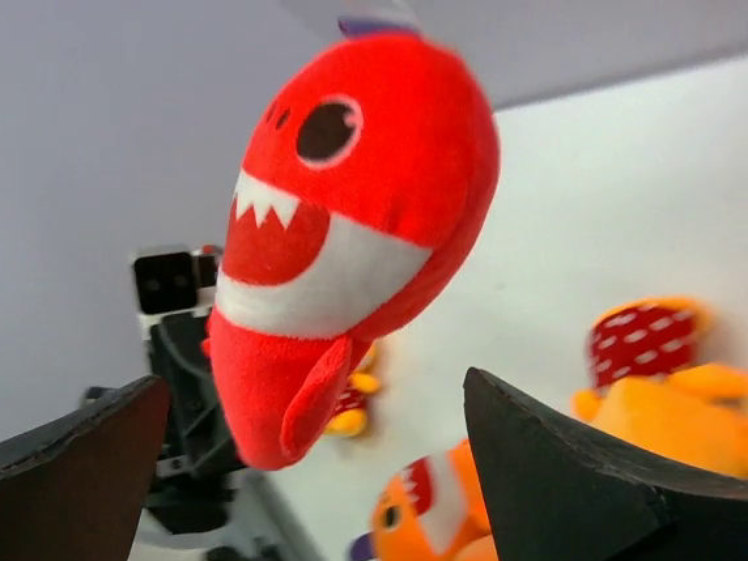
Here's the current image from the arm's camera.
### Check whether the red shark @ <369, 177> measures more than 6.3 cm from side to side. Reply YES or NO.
YES

